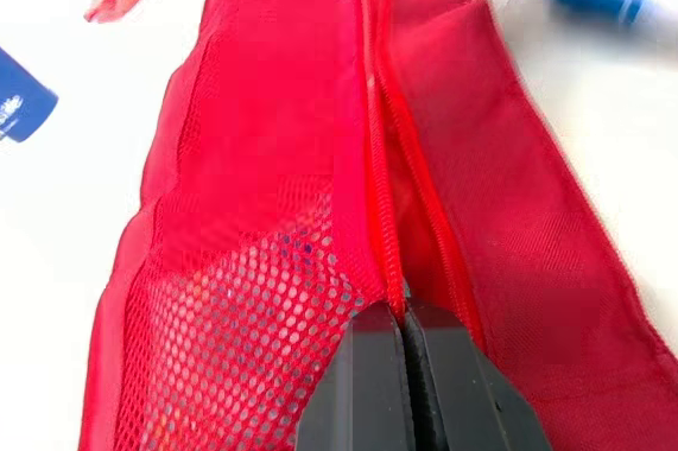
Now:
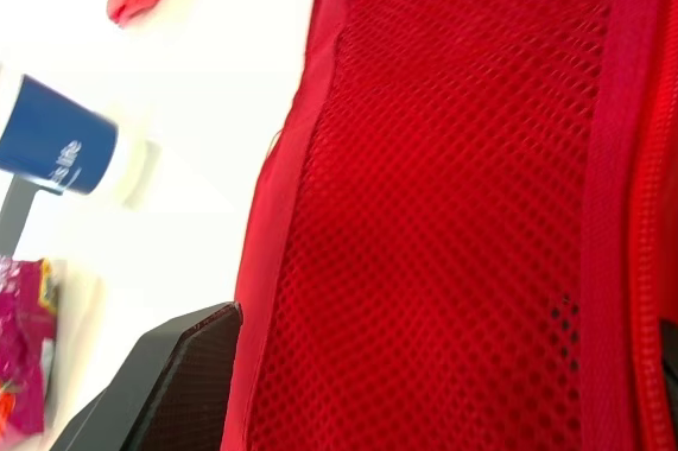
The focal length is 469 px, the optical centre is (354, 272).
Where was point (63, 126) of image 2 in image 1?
[10, 84]
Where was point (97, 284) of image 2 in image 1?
[2, 210]
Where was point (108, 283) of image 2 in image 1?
[11, 209]
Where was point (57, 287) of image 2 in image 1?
out of view
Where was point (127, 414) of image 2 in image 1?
on the gripper
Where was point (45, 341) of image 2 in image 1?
out of view
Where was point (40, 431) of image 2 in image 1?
out of view
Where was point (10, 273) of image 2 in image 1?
out of view
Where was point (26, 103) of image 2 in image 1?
out of view
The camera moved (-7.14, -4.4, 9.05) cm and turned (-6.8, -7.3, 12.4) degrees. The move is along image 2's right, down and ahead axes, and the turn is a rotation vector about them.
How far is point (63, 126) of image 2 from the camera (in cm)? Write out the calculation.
Same point in image 1: (10, 84)
Lens distortion: too large to triangulate
Estimated depth ~ 28.9 cm
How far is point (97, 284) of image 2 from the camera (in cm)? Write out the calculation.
Same point in image 1: (2, 210)
Lens distortion: small
Corrected for the turn = (2, 210) rotated by (6.8, 7.3, -12.4) degrees = (73, 226)
Disparity in y = 226 - 284 = -58 px
Pixels from centre = 226 - 272 = -46 px
Depth = (focal length * move down - pixels from centre * move ahead) / disparity = (469 * (-4.4) - (-46) * 9.05) / (-58) = (-2063.6 - (-416.3)) / (-58) = -1647.3 / (-58) = 28.4 cm
